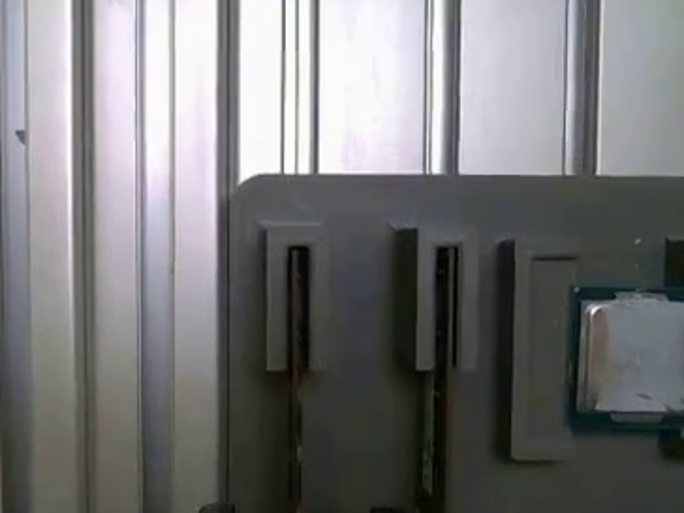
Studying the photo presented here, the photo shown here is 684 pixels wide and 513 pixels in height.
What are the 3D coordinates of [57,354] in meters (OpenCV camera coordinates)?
(-0.078, 0.027, 0.196)

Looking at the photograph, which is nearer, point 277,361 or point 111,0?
point 277,361

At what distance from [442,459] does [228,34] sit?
0.126 meters

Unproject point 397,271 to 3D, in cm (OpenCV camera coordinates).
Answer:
(1.4, 0.4, 20.0)

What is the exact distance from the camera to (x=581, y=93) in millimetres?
218

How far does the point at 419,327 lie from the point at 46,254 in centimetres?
10.2

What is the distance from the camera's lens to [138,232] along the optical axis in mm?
199

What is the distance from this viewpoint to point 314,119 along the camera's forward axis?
8.13 inches

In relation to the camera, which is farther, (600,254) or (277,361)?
(600,254)

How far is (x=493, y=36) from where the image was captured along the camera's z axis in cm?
21.4

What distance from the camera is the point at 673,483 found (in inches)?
8.39

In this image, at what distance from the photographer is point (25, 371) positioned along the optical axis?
195mm

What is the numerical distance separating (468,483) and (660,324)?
65 millimetres

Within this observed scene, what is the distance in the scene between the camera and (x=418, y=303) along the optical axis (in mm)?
181

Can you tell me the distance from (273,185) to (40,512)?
0.111m

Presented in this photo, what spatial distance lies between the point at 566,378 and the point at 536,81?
8.2cm

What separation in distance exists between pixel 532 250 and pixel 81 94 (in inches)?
4.98

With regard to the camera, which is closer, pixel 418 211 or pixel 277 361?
pixel 277 361

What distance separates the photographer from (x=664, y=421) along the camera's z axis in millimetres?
202

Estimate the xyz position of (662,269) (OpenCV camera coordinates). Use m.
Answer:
(0.085, 0.004, 0.210)

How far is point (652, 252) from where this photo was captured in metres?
0.210
